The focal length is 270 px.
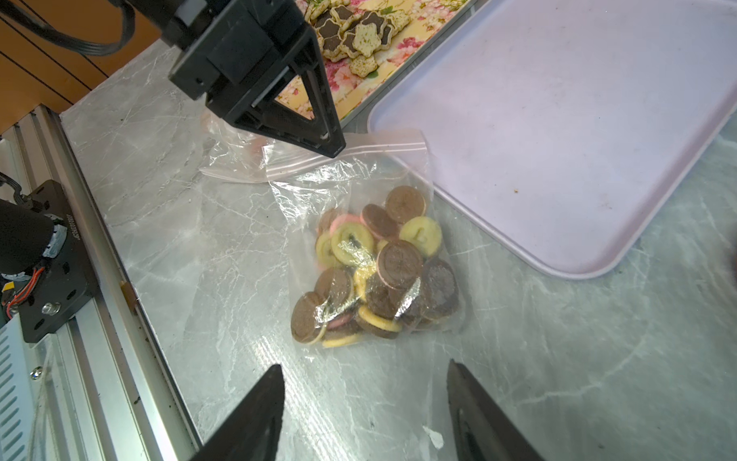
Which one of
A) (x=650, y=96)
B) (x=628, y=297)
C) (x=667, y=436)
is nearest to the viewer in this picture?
(x=667, y=436)

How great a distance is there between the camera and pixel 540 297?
187 mm

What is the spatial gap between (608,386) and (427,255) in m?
0.125

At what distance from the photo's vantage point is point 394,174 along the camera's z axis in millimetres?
244

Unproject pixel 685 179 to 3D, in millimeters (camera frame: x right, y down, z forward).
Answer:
(228, -34, 195)

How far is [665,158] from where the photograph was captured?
202mm

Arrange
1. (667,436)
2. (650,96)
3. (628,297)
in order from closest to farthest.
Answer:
(667,436), (628,297), (650,96)

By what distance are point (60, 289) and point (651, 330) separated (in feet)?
1.592

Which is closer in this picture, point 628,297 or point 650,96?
point 628,297

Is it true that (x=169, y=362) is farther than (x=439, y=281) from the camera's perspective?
Yes

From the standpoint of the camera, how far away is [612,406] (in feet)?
0.523

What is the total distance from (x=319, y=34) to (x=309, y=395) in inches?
14.21

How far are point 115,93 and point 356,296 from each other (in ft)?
1.658

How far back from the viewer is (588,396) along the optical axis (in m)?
0.163

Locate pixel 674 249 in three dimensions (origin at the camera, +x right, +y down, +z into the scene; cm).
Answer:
(20.3, 1.1, 18.2)

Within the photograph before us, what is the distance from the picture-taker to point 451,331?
0.624ft

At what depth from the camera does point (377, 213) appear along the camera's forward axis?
0.678 feet

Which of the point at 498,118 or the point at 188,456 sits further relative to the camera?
the point at 498,118

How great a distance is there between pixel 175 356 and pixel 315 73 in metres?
0.235

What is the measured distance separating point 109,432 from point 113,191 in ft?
0.796

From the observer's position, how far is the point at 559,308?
0.182 metres

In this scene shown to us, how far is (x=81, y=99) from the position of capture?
1.397 ft

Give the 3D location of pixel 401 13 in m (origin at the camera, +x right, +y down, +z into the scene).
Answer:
(0.040, -0.242, 0.319)
